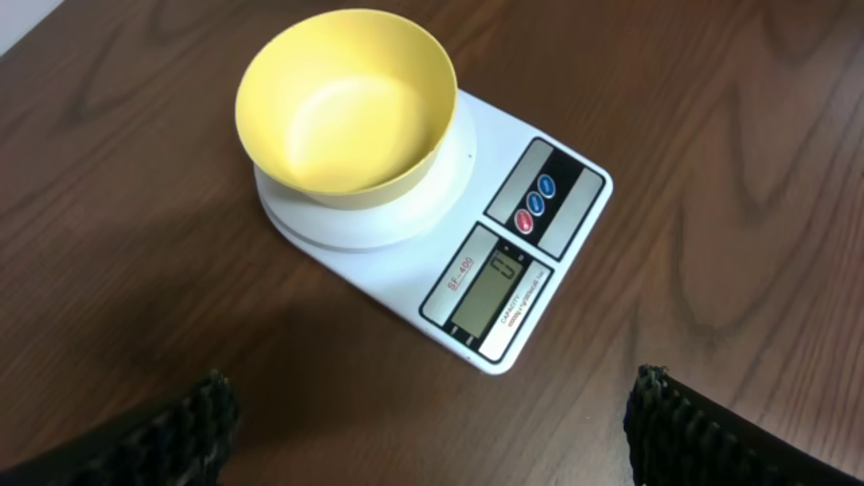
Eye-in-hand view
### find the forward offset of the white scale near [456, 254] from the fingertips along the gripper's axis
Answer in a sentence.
Counting only the direction the gripper points, the white scale is ahead of the jaw tips by 163 millimeters.

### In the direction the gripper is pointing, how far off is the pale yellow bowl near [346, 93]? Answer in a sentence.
In the gripper's forward direction, the gap from the tips to the pale yellow bowl measures 220 millimeters.

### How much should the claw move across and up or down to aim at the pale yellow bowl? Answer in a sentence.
Getting the TCP in line with the pale yellow bowl takes 56 millimeters to the left and 35 millimeters up.

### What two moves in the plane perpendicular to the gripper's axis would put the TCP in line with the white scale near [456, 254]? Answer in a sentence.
In the gripper's frame, pointing the fingers straight at the white scale near [456, 254] calls for a shift of 13 millimeters to the right and 50 millimeters down.

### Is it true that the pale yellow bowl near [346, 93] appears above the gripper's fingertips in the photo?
Yes.

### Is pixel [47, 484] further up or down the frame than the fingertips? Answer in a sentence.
In the frame, pixel [47, 484] appears further down.

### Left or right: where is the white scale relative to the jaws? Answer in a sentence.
Relative to the end effector, the white scale falls on the right.

